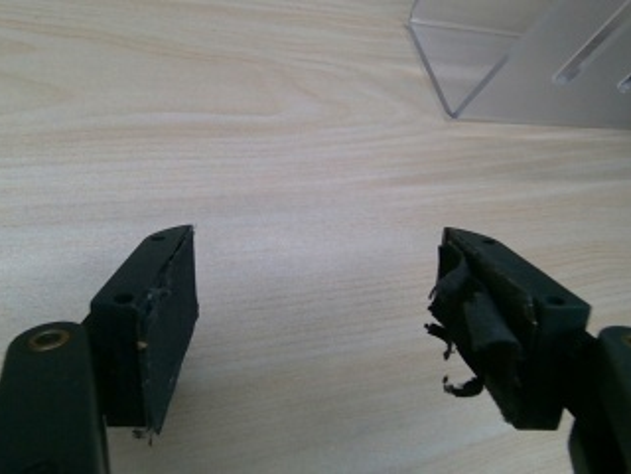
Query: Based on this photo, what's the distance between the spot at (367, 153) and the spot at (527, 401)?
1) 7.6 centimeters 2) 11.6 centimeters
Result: 2)
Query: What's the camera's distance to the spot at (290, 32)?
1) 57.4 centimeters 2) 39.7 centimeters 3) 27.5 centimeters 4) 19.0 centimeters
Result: 4)
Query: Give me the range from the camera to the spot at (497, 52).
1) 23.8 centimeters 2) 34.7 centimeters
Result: 1)
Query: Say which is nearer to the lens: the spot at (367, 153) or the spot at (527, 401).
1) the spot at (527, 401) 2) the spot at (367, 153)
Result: 1)
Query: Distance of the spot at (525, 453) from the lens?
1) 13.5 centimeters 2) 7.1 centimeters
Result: 1)
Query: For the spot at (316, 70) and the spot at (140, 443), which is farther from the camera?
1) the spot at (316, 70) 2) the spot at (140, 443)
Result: 1)
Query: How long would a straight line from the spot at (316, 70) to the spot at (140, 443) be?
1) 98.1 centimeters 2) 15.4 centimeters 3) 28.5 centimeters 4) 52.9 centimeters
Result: 2)
